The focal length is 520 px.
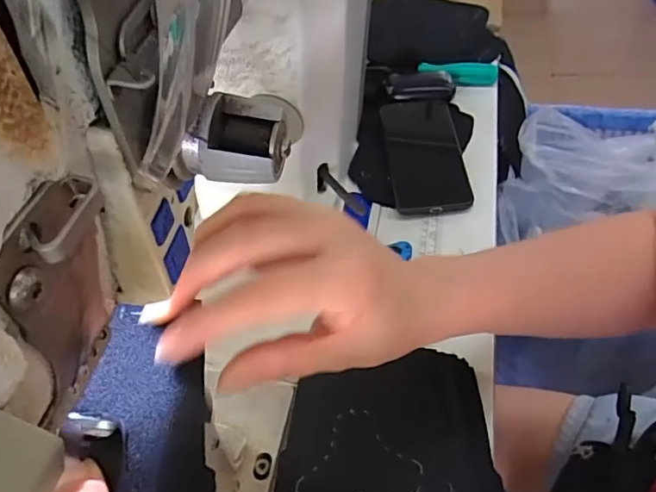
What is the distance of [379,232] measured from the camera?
0.524 metres

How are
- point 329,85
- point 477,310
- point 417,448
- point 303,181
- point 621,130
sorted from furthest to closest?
1. point 621,130
2. point 303,181
3. point 329,85
4. point 417,448
5. point 477,310

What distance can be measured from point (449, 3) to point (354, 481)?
71.2 cm

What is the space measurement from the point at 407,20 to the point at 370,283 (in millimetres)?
638

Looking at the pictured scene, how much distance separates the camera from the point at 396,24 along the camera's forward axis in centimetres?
75.0

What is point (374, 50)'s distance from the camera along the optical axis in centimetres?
70.5

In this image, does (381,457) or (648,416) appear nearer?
(381,457)

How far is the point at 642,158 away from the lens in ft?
2.230

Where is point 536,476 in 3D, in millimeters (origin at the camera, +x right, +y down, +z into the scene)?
(211, 232, 511)

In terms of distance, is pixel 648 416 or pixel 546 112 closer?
pixel 648 416

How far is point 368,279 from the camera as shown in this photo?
0.743 feet

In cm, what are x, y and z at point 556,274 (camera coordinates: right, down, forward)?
(14.6, 1.8, 32.4)

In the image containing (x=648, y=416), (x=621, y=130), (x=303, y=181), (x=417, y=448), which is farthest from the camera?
(x=621, y=130)

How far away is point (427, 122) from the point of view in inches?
24.80

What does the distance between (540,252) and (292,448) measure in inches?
8.36

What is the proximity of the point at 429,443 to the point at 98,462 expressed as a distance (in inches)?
8.41

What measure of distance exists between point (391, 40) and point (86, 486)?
65.9 centimetres

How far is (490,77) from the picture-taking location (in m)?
0.653

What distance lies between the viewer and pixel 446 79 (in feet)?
2.168

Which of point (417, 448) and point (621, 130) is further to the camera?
point (621, 130)

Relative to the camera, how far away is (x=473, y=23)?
0.743 m

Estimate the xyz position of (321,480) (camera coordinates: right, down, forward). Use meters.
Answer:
(-0.004, 0.155, 0.343)

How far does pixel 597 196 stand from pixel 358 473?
43.6cm
